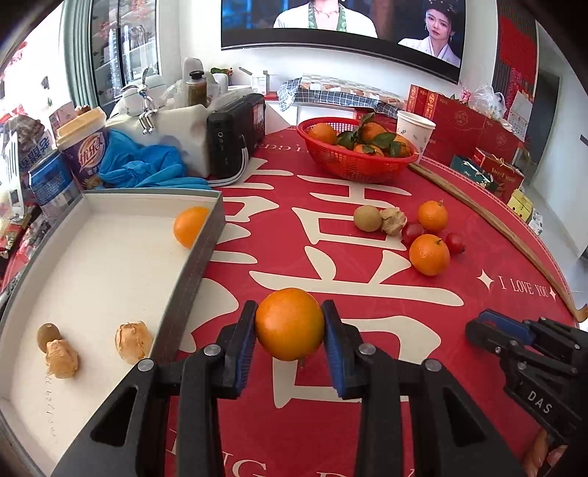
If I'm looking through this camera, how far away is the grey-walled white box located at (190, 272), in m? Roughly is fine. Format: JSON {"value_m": 0.14}
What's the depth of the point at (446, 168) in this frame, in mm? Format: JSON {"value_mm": 355}
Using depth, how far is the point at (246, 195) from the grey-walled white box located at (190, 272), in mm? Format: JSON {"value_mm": 131}
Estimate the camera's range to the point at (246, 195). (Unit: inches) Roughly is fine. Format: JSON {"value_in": 10}
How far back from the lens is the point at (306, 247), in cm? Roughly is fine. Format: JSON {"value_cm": 20}
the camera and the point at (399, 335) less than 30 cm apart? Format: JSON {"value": true}
